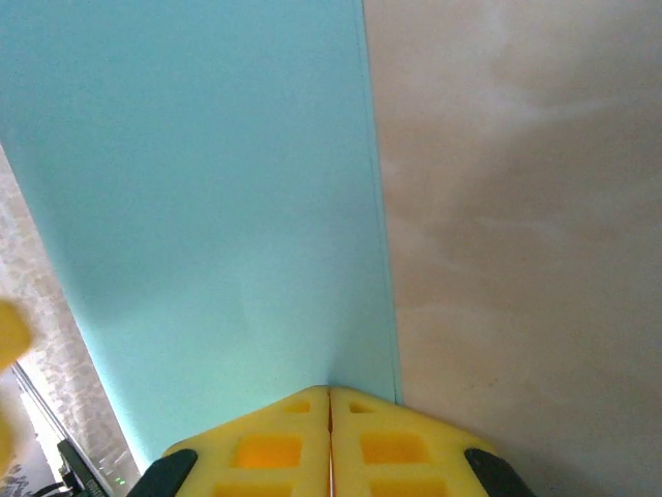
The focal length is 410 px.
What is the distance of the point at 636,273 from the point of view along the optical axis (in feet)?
0.155

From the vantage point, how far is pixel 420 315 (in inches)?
2.77

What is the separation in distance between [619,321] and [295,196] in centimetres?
5.5

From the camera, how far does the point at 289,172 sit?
0.079m

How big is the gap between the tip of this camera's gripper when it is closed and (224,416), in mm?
56

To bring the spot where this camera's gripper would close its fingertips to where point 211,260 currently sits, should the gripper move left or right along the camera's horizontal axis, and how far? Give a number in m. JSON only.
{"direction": "left", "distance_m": 0.032}

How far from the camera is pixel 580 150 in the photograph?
0.047 meters

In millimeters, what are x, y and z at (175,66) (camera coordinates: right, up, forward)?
(-34, 41, 89)

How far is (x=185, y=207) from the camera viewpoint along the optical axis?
0.105 metres

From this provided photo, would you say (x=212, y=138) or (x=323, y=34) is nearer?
(x=323, y=34)

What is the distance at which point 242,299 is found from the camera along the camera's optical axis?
103 mm

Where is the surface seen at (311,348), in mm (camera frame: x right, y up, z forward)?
(-4, -22, 92)

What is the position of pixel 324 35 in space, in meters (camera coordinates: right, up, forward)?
(-0.001, 0.034, 0.064)

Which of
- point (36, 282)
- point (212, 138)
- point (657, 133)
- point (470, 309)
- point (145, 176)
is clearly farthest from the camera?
point (36, 282)

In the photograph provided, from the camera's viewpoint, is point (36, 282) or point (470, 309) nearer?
point (470, 309)

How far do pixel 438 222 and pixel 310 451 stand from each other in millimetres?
41

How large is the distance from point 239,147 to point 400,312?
0.154 ft

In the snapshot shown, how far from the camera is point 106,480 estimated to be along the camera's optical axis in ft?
1.153

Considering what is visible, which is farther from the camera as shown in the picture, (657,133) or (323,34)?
(323,34)

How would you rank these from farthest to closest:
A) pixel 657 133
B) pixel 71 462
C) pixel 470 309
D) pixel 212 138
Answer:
pixel 71 462 > pixel 212 138 > pixel 470 309 > pixel 657 133

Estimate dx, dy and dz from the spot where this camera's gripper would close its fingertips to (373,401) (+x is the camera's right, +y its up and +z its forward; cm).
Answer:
(0.8, 0.6, -1.3)

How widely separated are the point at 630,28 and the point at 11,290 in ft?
1.446

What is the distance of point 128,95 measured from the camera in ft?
0.344

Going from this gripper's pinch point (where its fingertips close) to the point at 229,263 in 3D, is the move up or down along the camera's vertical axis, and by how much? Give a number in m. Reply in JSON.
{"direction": "up", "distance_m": 0.033}

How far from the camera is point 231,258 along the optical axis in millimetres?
100

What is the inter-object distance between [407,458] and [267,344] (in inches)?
1.75

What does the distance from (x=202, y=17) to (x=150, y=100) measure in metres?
0.029
